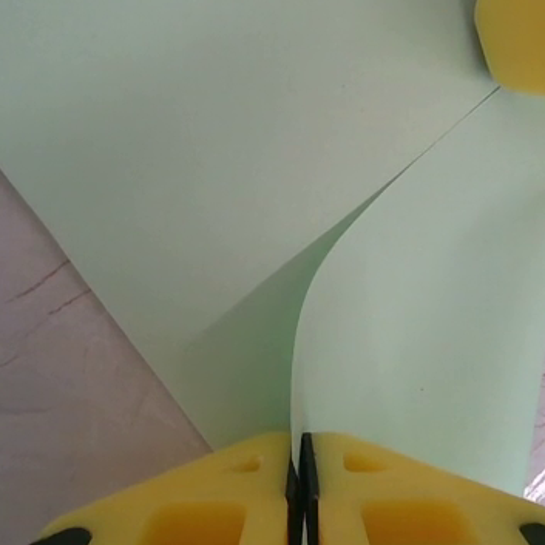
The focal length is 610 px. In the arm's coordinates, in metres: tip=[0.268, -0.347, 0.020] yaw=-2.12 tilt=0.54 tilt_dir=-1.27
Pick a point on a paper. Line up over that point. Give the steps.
Paper: at (198, 54)
Where the gripper would land: (296, 457)
Error right in the image: about -0.015 m
Error up in the image: about 0.060 m
Image right, in the arm's axes = (cos(yaw), sin(yaw)) = (cos(-2.12), sin(-2.12)) = (-0.522, -0.853)
Image up, in the arm's axes = (-sin(yaw), cos(yaw)) = (0.853, -0.522)
Move = error right * image right + error up * image up = -0.015 * (-0.522, -0.853) + 0.060 * (0.853, -0.522) = (0.059, -0.019) m
New position = tip + move = (0.268, -0.347) + (0.059, -0.019) = (0.327, -0.366) m
Distance to move = sqrt(0.059^2 + (-0.019)^2) = 0.062 m
Lined up to begin with (within 0.02 m)? 0.062 >= 0.02, so no
